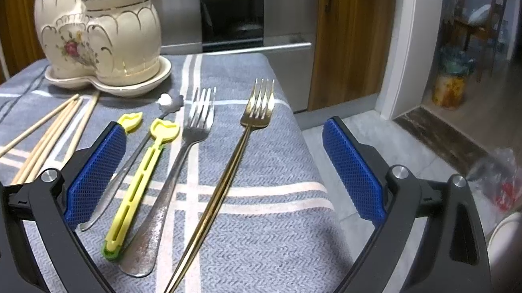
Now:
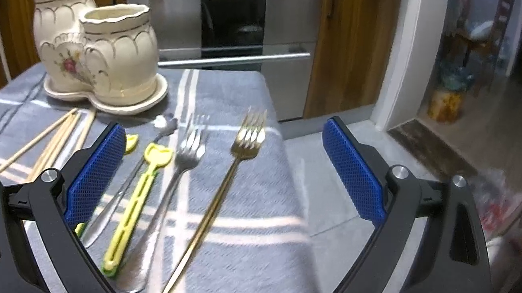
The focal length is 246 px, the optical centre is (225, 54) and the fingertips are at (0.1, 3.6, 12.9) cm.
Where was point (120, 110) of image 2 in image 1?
[123, 89]
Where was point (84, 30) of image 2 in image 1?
[86, 8]
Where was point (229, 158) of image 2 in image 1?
[239, 130]
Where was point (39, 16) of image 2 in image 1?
[41, 0]
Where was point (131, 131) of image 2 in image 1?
[135, 110]
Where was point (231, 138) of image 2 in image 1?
[239, 111]
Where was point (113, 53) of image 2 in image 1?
[116, 29]
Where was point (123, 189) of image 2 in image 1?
[127, 166]
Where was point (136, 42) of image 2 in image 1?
[139, 18]
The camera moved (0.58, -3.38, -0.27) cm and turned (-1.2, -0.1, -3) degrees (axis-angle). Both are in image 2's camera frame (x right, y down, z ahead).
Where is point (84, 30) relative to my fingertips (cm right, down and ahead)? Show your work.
Same point in image 1: (86, 8)
Lens distortion: too large to triangulate
Depth: about 22.3 cm
Right of the camera: about -14.6 cm
Down from the camera: about -2.5 cm
Offset = (right, down, depth) - fingertips = (-14.6, -2.5, 22.3) - (0.1, 3.6, 12.9) = (-14.7, -6.1, 9.4) cm
Would the fingertips close on that exact spot? no
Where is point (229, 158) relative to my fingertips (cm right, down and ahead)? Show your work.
Same point in image 1: (239, 130)
Lens distortion: too large to triangulate
Depth: about 21.4 cm
Right of the camera: about 0.4 cm
Down from the camera: about 9.7 cm
Offset = (right, down, depth) - fingertips = (0.4, 9.7, 21.4) - (0.1, 3.6, 12.9) = (0.3, 6.1, 8.5) cm
Would the fingertips close on that exact spot? no
